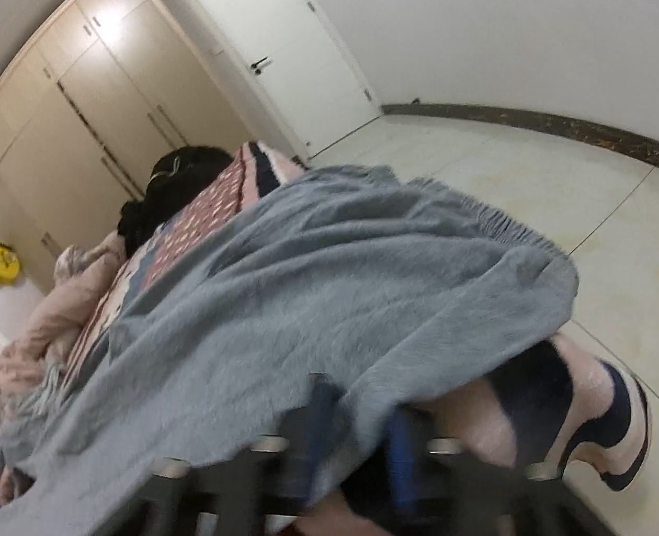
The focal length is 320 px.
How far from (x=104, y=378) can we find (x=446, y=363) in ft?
0.766

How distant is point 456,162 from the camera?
4.347 feet

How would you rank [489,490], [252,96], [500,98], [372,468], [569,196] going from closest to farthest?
1. [489,490]
2. [372,468]
3. [569,196]
4. [500,98]
5. [252,96]

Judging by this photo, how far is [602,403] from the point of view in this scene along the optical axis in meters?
0.097

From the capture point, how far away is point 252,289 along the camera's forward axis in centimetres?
17.5

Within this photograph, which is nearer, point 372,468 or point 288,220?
point 372,468

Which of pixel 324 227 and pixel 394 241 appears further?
pixel 324 227

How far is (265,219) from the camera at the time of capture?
0.237 m

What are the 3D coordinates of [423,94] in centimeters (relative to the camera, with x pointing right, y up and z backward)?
(62.7, 123.5, -196.2)

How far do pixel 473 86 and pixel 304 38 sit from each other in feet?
5.283

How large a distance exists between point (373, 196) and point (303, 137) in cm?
271.7

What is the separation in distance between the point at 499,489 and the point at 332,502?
7.9cm

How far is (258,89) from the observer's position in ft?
7.756

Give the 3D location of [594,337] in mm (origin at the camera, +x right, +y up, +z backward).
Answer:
(522, -122, -465)

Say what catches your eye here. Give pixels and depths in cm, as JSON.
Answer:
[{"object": "cloth", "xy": [318, 286], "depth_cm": 16.3}, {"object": "striped blanket", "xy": [595, 406], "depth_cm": 9.7}, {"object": "tiled floor", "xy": [621, 260], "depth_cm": 53.5}]

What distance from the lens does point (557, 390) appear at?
9.9 cm

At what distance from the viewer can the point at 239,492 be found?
0.057m

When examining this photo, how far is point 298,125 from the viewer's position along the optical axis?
2612mm
